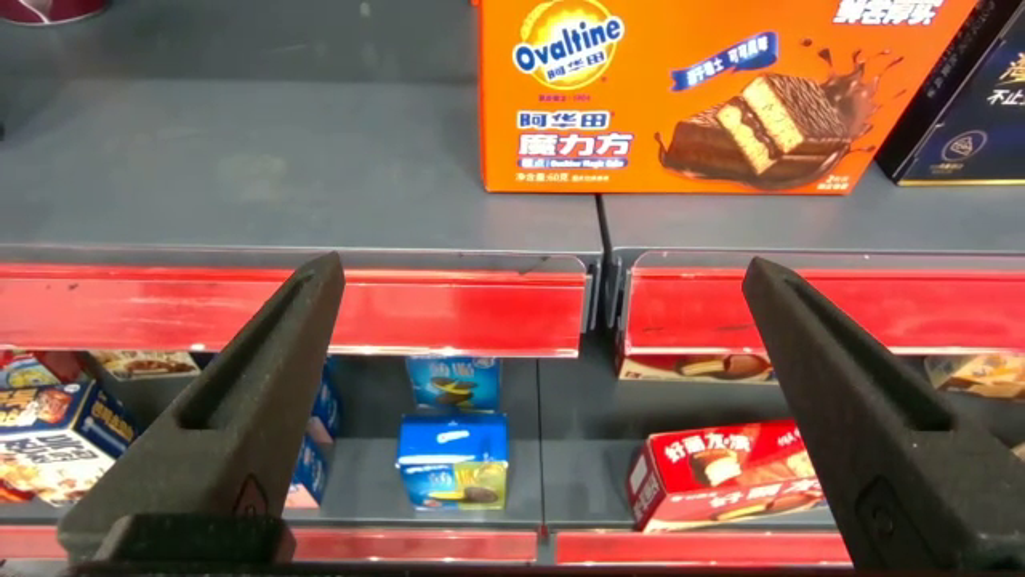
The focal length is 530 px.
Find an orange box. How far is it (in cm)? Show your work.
Location: (703, 96)
Endpoints: (479, 97), (912, 97)
Span in the image = 912 - 479 = 433 px
Physical span ~ 17.9 cm
Depth = focal length * physical span / span in the image = 530 * 17.9 / 433 = 21.9 cm
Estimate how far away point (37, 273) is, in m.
0.223
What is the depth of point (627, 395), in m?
0.642
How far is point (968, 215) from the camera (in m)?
0.249
